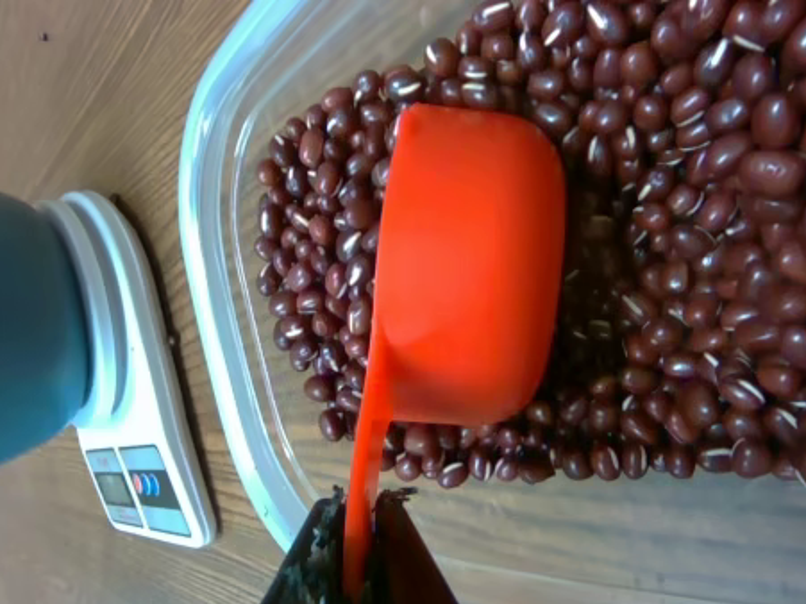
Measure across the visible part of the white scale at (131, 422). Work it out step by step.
Physical size ≈ 21.2 cm
Edges: (72, 194), (161, 540)
Apparent size = √((161 - 72)² + (540 - 194)²) = 357 px
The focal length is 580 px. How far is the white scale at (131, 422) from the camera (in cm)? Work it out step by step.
Depth = focal length × physical size / apparent size = 580 × 21.2 / 357 = 34.4 cm
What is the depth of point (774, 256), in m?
0.09
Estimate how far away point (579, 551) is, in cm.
15.9
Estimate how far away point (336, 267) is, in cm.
13.1
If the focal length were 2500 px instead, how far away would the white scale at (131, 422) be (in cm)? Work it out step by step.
Depth = focal length × physical size / apparent size = 2500 × 21.2 / 357 = 148.5 cm
